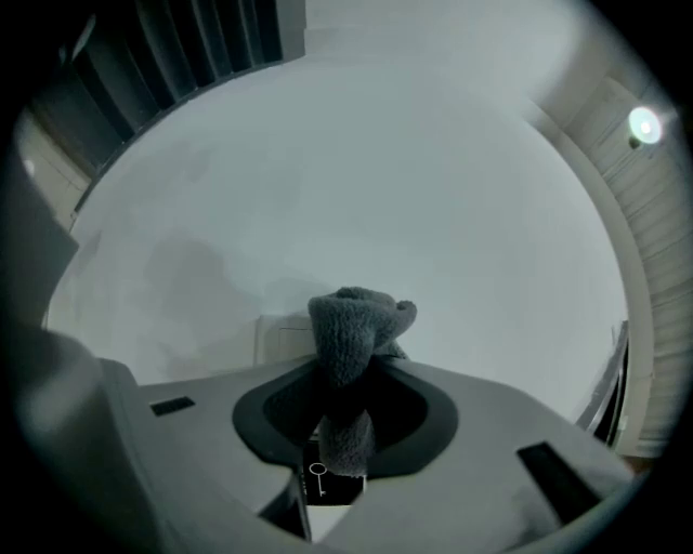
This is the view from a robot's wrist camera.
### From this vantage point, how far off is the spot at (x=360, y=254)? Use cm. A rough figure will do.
15

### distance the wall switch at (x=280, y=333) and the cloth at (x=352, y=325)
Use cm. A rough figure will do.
7

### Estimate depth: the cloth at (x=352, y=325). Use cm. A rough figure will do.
8

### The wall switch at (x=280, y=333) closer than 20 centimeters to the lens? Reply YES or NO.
YES

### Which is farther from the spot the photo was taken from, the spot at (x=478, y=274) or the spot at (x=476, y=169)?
spot at (x=476, y=169)

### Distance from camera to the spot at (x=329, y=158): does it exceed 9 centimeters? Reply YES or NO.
YES

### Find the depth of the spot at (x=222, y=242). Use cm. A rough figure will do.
15

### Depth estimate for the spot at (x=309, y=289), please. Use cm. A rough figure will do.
14

